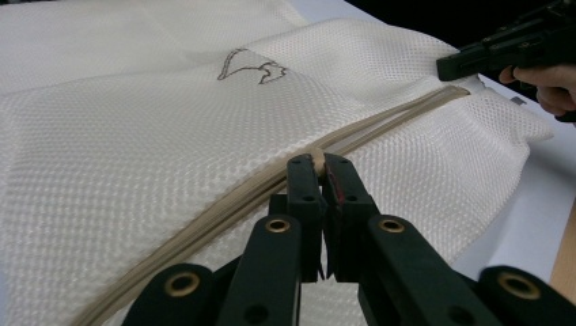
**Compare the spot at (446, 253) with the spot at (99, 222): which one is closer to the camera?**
The spot at (99, 222)

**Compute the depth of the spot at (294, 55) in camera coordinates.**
0.308 metres

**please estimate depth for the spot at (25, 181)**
0.167 metres

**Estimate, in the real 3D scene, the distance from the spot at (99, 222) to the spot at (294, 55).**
0.240 metres

